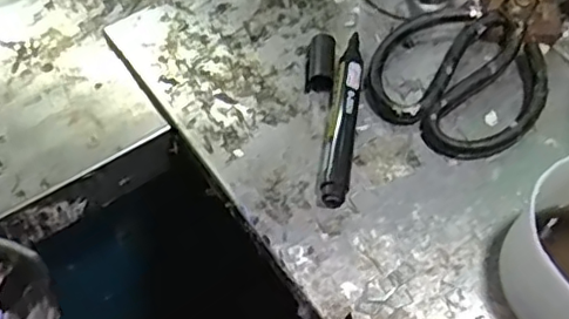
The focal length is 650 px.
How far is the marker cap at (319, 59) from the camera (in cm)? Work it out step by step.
Opposite edges: (320, 33), (319, 92)
Actual span across the line of sight ≈ 3.8 cm
Span in the image = sqrt((320 - 319)^2 + (92 - 33)^2) = 59 px
Depth = focal length * actual span / span in the image = 650 * 3.8 / 59 = 41.9 cm
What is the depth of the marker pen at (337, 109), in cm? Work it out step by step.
Opposite edges: (353, 33), (330, 208)
Actual span across the line of sight ≈ 10.8 cm
Span in the image = sqrt((353 - 330)^2 + (208 - 33)^2) = 177 px
Depth = focal length * actual span / span in the image = 650 * 10.8 / 177 = 39.7 cm
